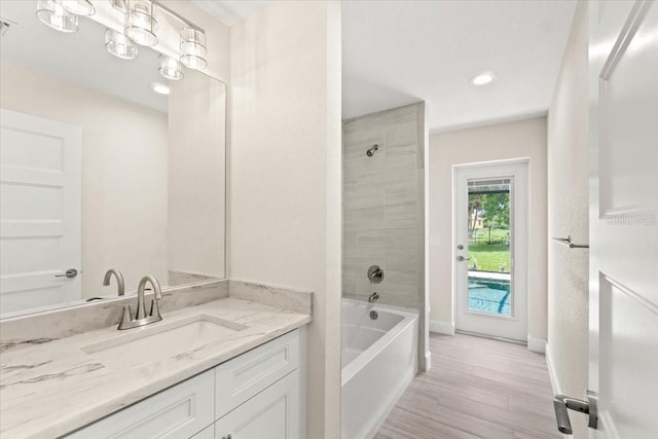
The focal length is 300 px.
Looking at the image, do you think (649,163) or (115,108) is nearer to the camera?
(649,163)

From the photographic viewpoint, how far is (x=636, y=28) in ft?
1.51

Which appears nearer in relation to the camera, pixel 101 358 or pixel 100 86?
pixel 101 358

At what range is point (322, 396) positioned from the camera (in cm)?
133

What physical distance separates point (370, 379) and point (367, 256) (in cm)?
140

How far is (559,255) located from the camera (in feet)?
6.84

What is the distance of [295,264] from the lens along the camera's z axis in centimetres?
142

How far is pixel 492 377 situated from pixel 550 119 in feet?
7.77

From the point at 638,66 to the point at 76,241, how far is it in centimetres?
168

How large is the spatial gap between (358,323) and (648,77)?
282 cm

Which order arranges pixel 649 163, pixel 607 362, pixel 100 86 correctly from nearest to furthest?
1. pixel 649 163
2. pixel 607 362
3. pixel 100 86

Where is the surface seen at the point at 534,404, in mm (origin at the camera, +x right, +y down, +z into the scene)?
(1526, 1376, 2203)

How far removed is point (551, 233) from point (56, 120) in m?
3.40

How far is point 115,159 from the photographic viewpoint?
4.23 feet

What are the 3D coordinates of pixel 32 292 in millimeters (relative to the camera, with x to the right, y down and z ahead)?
(-1066, 262, 1064)

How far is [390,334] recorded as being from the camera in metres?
2.27

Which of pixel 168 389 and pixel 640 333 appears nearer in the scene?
pixel 640 333

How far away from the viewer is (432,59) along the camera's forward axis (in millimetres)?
2062

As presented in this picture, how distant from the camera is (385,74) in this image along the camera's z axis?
2.30 meters

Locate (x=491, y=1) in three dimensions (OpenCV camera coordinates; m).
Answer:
(0.83, -1.11, 1.50)

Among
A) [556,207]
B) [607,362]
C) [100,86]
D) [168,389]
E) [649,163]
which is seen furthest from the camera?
[556,207]

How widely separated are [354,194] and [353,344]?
1522mm

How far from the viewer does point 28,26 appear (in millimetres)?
1070
